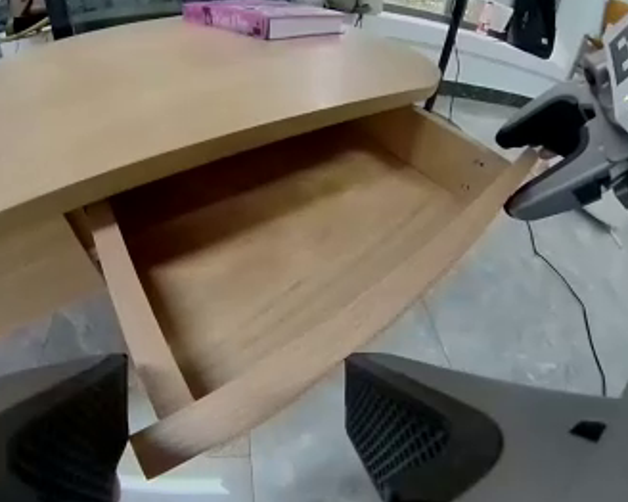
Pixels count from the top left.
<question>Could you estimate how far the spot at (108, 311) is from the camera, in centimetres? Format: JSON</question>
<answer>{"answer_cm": 49.2}</answer>
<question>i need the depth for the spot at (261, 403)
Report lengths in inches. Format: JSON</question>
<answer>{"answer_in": 4.0}</answer>
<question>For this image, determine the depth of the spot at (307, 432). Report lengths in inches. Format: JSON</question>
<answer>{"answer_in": 18.1}</answer>
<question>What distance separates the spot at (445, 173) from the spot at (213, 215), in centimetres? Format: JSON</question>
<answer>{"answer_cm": 26.1}</answer>
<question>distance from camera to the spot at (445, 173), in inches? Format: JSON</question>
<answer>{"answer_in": 12.8}</answer>
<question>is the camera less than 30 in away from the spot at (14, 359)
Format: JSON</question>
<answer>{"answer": true}</answer>
